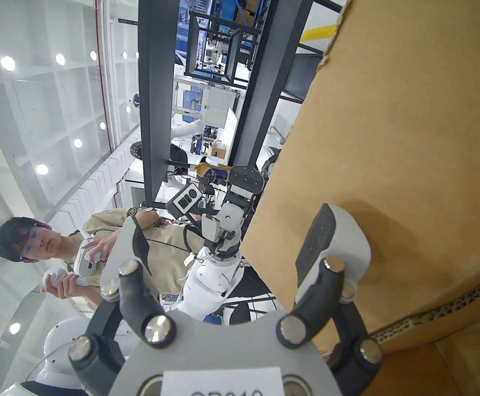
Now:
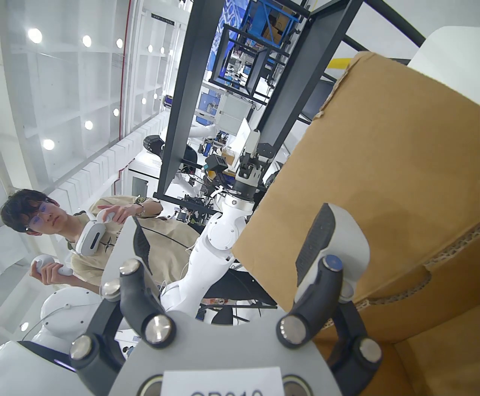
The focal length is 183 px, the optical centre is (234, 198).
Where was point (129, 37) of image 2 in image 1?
[102, 48]
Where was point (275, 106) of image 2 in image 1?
[255, 89]
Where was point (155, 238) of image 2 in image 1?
[155, 248]
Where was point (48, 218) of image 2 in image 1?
[40, 243]
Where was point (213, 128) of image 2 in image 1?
[199, 124]
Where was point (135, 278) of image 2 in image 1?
on the gripper
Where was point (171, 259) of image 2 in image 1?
[174, 267]
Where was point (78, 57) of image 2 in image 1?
[55, 77]
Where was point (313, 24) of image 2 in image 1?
out of view
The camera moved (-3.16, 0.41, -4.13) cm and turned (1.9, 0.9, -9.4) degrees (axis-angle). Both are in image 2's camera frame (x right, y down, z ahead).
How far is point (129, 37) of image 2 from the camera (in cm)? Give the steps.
Same point in image 1: (102, 48)
Lens distortion: too large to triangulate
Depth by eye ≈ 431.8 cm
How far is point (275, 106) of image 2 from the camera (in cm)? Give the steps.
Same point in image 1: (255, 89)
Lens distortion: small
Without the rotation = (255, 89) rotated by (-1.9, -0.9, 9.4) degrees = (268, 102)
Disparity in x = 268 - 275 = -7 px, too small to triangulate
Depth by eye ≈ 69.5 cm
